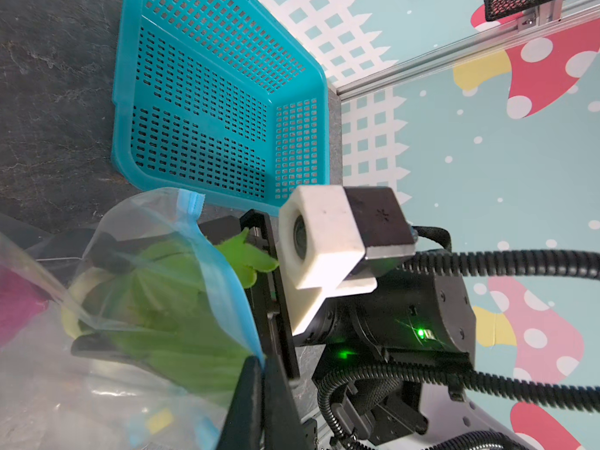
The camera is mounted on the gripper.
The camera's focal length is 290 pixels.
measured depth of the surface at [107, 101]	295 mm
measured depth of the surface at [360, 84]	821 mm
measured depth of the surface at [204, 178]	406 mm
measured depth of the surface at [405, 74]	765 mm
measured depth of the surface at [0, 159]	219 mm
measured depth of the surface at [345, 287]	137 mm
